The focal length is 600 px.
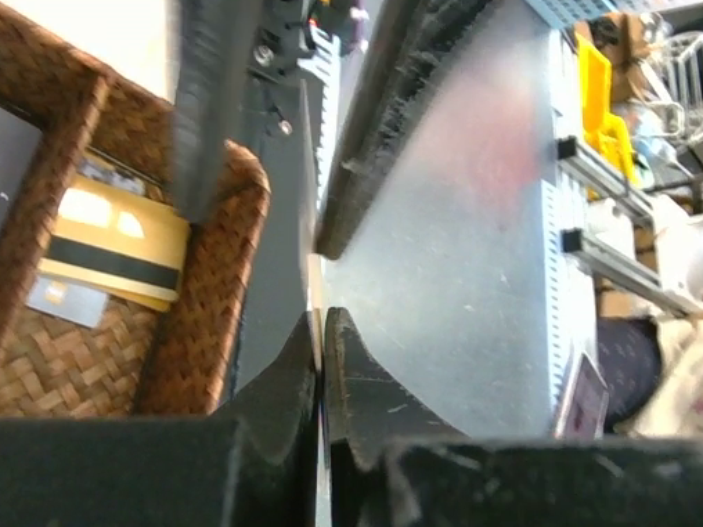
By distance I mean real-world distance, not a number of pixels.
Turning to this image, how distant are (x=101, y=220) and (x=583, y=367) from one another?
1.938 ft

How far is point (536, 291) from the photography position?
671mm

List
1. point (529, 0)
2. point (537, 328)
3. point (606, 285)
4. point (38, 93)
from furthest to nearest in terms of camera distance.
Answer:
point (606, 285) > point (529, 0) > point (537, 328) > point (38, 93)

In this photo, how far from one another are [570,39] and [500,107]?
286 mm

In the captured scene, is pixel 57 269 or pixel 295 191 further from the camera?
pixel 295 191

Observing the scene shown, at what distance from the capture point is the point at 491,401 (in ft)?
1.869

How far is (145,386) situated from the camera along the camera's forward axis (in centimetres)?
32.1

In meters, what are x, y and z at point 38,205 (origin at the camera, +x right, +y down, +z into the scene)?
(-0.134, -0.025, 0.248)

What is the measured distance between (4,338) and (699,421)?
936 mm

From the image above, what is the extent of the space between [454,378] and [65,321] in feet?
1.115

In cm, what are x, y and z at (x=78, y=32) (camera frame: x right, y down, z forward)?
(-15.7, -13.3, 33.1)

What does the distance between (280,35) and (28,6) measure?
0.173 m

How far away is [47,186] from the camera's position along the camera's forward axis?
252 millimetres

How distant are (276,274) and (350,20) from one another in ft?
0.805

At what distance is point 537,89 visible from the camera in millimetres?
766

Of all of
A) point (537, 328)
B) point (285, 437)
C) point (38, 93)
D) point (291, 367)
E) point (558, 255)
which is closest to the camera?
point (285, 437)

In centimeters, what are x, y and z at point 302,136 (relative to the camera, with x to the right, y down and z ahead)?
(-3.7, -9.5, 44.2)

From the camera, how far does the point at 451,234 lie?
1.868 ft

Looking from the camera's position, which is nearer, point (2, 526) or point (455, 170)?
point (2, 526)

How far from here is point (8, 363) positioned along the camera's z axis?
0.912ft

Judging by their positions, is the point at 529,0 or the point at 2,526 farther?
the point at 529,0

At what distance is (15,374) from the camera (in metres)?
0.280

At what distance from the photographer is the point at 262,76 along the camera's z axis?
419mm
